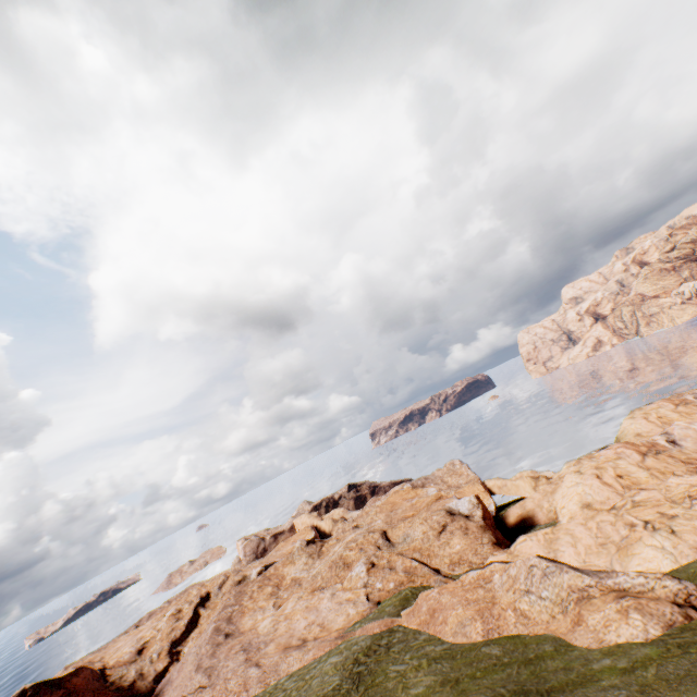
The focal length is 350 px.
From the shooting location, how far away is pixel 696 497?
21.2 meters

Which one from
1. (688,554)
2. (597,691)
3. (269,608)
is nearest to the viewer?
(597,691)

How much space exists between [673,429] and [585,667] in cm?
3030

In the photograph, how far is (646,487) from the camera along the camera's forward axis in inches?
961

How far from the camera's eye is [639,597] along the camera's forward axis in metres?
15.2

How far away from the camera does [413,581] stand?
33375 millimetres

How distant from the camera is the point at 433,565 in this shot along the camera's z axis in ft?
120

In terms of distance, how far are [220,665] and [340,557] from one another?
15.3 m

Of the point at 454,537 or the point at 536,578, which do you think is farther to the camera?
the point at 454,537

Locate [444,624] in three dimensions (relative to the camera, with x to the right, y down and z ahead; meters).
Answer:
(5.89, 16.88, 21.31)

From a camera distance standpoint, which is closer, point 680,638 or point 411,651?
point 680,638

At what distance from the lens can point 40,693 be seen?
3459 centimetres

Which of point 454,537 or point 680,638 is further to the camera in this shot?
point 454,537

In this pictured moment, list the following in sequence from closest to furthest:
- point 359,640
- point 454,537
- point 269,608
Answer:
point 359,640, point 454,537, point 269,608

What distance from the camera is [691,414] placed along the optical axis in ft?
147

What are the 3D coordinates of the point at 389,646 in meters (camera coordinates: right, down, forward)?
(2.58, 18.84, 22.05)

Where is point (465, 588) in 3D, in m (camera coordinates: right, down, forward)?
(7.81, 16.02, 23.25)

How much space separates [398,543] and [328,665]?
2181 cm

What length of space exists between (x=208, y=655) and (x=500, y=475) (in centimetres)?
6576

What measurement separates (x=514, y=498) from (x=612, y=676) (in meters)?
60.3

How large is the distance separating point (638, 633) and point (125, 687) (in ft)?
185

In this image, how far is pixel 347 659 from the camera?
2238cm

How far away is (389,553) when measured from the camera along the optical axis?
39.0 metres
